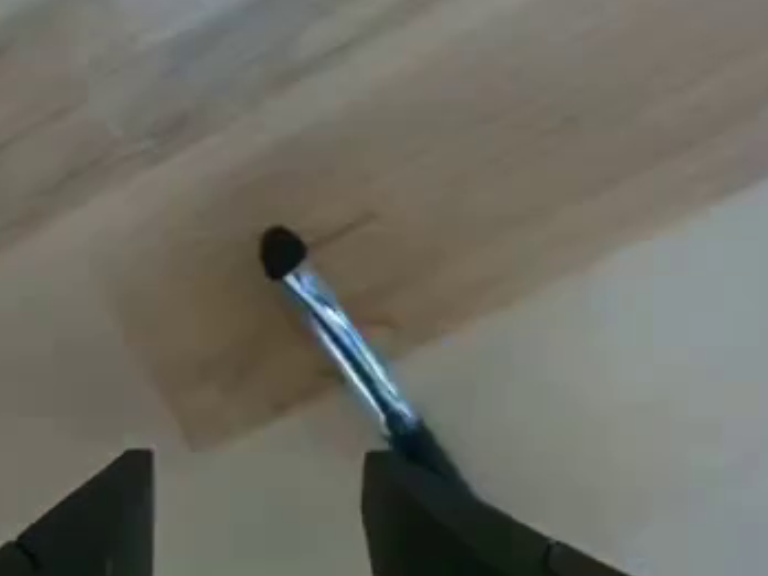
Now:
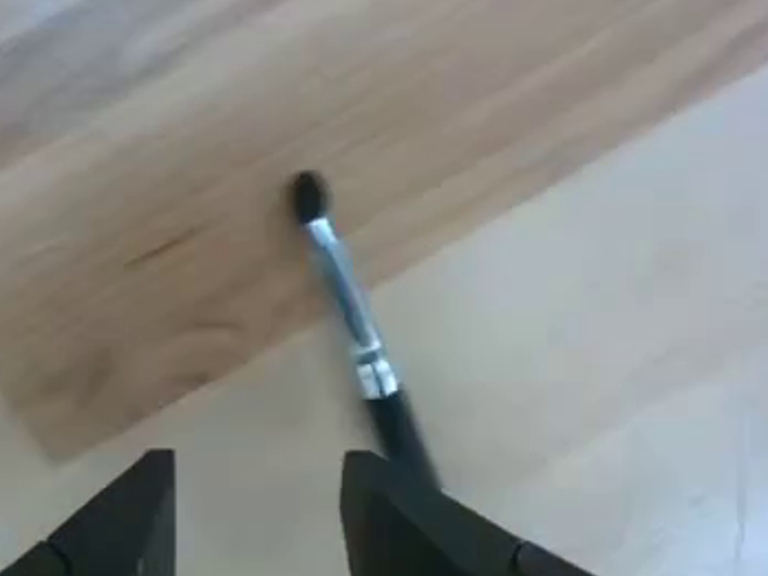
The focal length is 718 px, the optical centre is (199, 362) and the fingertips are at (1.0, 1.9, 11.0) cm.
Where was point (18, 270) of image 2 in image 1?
[182, 256]
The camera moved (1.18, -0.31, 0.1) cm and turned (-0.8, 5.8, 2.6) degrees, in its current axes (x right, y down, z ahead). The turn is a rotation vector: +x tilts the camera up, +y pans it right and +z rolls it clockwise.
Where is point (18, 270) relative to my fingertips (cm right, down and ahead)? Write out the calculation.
Match in image 1: (182, 256)
Lens distortion: small
Corrected for the turn = (182, 256) rotated by (0.8, -5.8, -2.6) degrees = (104, 247)
Shift in x = 104 − 18 = 86 px
Pixels from centre = 104 − 199 = -95 px
Depth = (focal length × move right − pixels from centre × move ahead) ÷ shift = (718 × 1.18 − (-95) × 0.1) ÷ 86 = (847.24 − (-9.5)) ÷ 86 = 856.74 ÷ 86 = 10.0 cm
Right of the camera = (x − centre x) × depth ÷ focal length = (18 − 199) × 10.0 ÷ 718 = -2.5 cm
Down from the camera = (y − centre y) × depth ÷ focal length = (270 − 362) × 10.0 ÷ 718 = -1.3 cm
From the fingertips = (right, down, depth) − fingertips = (-2.5, -1.3, 10.0) − (1.0, 1.9, 11.0) = (-3.5, -3.2, -1.0) cm
Between the fingers? no
